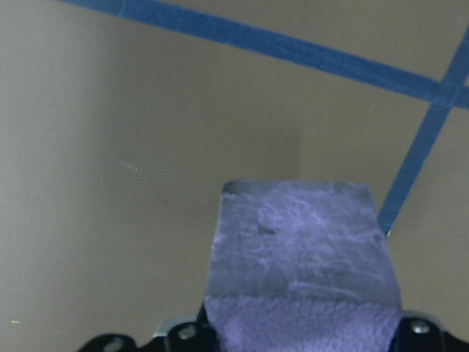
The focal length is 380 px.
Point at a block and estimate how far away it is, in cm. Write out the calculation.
Pixel: (300, 244)
Opposite edges: (209, 266), (392, 266)
Span in pixels = 392 - 209 = 183 px
Physical span ≈ 5.8 cm
Depth = focal length * physical span / span in pixels = 380 * 5.8 / 183 = 12.0 cm
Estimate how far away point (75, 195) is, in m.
0.194
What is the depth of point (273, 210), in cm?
14.2
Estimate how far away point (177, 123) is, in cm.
17.7
